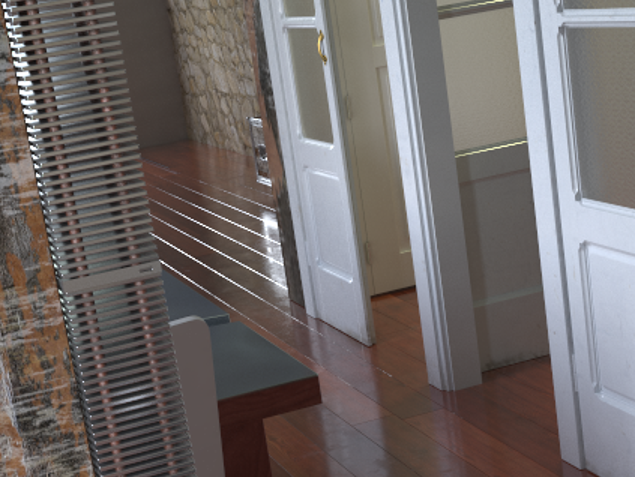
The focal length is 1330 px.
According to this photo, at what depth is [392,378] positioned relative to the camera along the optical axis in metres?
4.42

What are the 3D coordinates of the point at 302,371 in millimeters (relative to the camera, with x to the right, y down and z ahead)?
(-28, 247, 2464)

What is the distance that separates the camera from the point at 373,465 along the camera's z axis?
370cm

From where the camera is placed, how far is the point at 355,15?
5.24 m

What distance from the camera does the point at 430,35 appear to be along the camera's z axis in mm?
4003

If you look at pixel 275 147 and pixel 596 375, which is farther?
pixel 275 147

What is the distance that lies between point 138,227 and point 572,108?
1.89 metres

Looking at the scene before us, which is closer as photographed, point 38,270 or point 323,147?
point 38,270

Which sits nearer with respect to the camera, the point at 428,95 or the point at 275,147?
the point at 428,95

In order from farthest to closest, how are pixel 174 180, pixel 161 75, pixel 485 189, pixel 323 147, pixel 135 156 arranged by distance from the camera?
pixel 161 75 > pixel 174 180 > pixel 323 147 > pixel 485 189 > pixel 135 156

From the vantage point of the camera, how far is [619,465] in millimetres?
3308

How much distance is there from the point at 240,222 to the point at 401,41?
11.7ft

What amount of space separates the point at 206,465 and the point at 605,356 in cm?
152

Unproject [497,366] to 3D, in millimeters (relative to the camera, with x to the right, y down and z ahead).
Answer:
(589, 422, 4370)

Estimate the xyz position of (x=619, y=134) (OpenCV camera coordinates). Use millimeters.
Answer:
(679, -234, 3039)

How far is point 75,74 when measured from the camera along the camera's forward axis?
59.5 inches

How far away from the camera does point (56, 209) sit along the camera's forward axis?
146cm

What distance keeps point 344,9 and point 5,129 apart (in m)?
3.88

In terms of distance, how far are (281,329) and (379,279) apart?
50 cm

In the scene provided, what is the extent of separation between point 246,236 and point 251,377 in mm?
4608

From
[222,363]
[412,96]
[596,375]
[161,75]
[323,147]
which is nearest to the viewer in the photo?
[222,363]

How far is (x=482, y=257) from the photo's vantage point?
170 inches

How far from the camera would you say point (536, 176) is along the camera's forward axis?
3.38m
